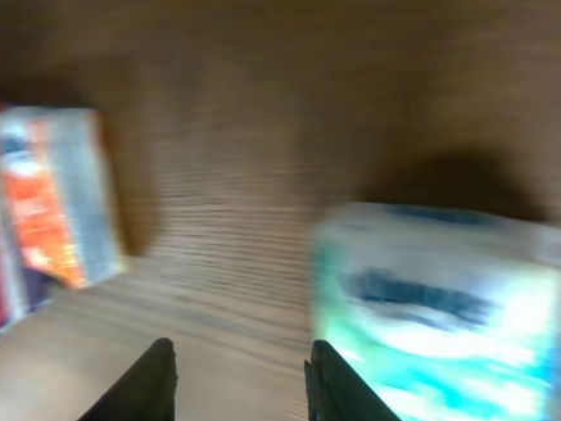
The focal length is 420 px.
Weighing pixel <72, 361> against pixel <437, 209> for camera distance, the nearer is pixel <437, 209>.
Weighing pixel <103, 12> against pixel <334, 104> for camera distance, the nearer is pixel <334, 104>.
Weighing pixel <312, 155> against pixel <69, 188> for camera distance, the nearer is pixel <312, 155>.
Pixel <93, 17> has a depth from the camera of 5.8 inches.
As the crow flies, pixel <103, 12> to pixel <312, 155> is 3.7 inches.
